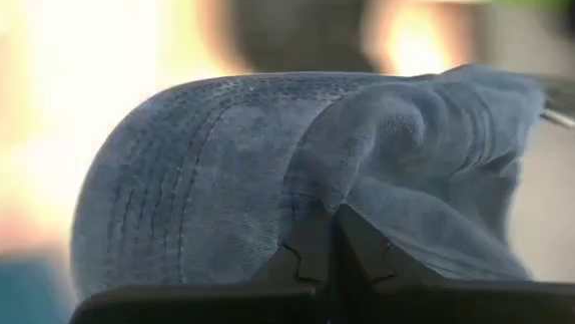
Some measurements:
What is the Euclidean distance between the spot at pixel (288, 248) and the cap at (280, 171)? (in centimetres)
5.0 centimetres.
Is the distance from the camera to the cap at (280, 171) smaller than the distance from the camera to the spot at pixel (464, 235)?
Yep.
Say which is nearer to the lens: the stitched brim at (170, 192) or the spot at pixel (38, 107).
The stitched brim at (170, 192).
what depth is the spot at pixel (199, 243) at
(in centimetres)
11.9 centimetres.
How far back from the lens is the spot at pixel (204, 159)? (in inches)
5.0 inches.
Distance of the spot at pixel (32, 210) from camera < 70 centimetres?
Yep.
